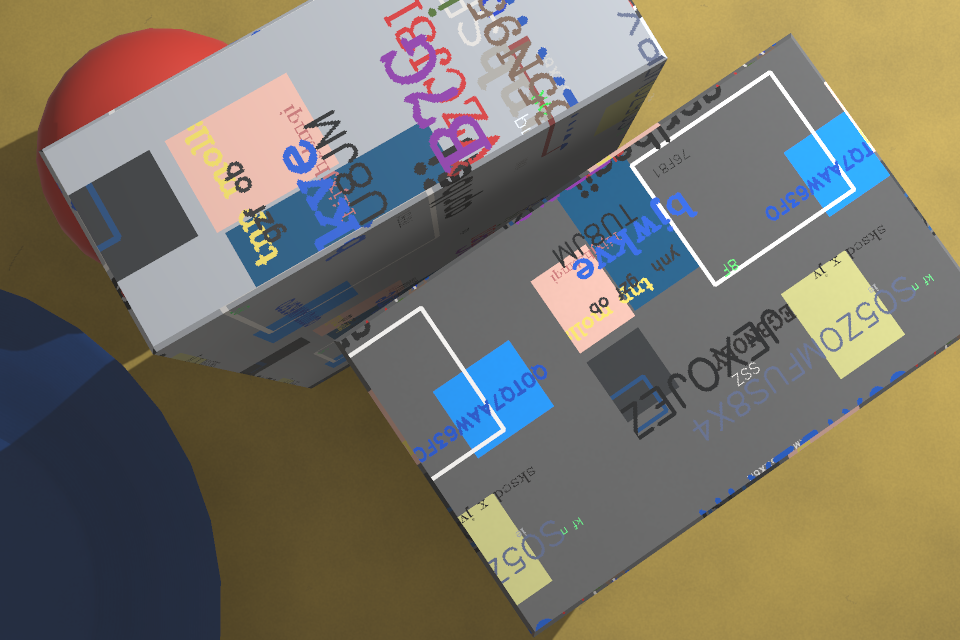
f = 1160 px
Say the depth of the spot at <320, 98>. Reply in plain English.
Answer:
Depth: 17.7 centimetres.
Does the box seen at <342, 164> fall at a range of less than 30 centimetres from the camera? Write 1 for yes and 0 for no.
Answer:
1
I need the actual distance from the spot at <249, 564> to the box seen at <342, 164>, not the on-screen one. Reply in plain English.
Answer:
Roughly 20.5 centimetres in a straight line.
